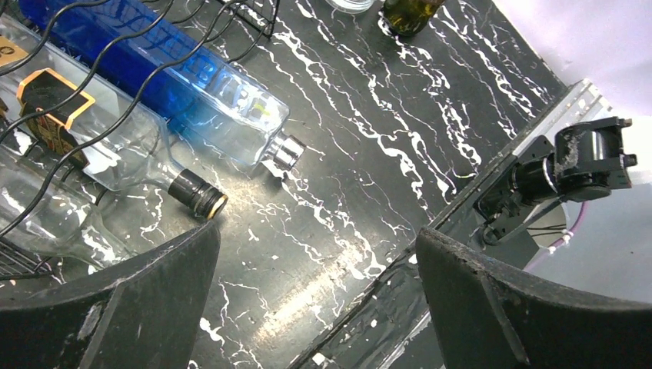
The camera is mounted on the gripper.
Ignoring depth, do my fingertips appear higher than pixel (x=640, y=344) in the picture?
Yes

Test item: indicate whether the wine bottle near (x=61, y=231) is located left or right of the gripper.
Left

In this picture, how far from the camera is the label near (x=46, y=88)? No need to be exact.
Around 270 mm

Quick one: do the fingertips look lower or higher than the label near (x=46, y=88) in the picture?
Lower

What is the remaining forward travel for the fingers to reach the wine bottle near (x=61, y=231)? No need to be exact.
Around 62 mm

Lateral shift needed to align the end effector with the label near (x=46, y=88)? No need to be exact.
Left by 223 mm

